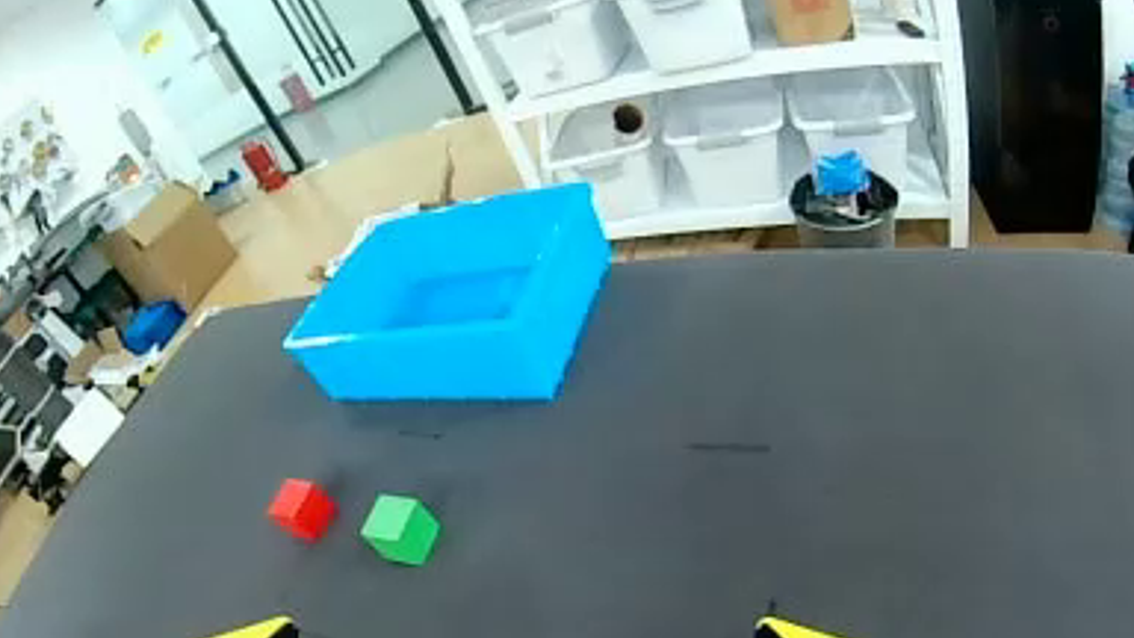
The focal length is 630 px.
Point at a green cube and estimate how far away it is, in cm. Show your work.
Position in the image: (406, 530)
Opposite edges: (371, 514), (434, 546)
Size in pixels = sqrt((434 - 371)^2 + (546 - 514)^2) = 71 px
Real size: about 4.2 cm
Depth = focal length * real size / size in pixels = 630 * 4.2 / 71 = 37.3 cm
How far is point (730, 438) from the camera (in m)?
0.340
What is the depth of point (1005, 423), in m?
0.270
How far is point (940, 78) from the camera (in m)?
1.083
